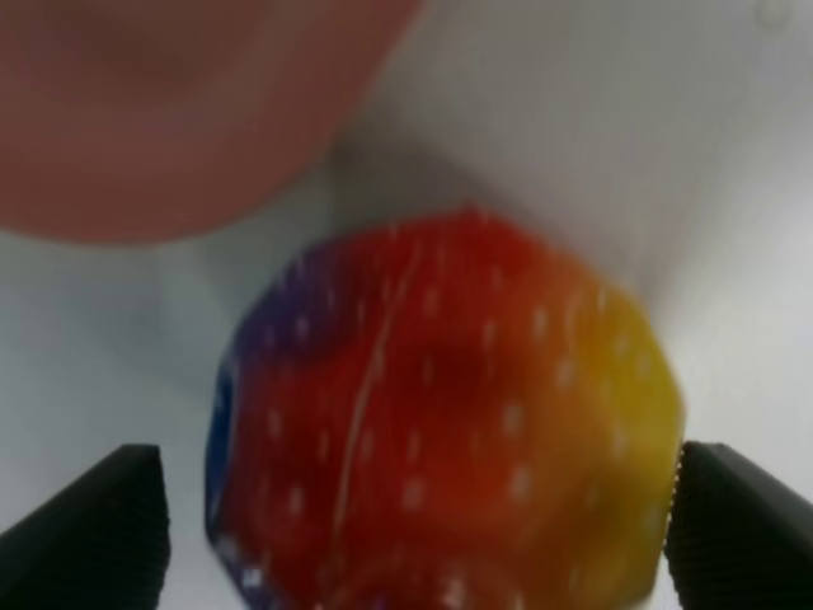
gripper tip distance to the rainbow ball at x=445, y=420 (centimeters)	4.1
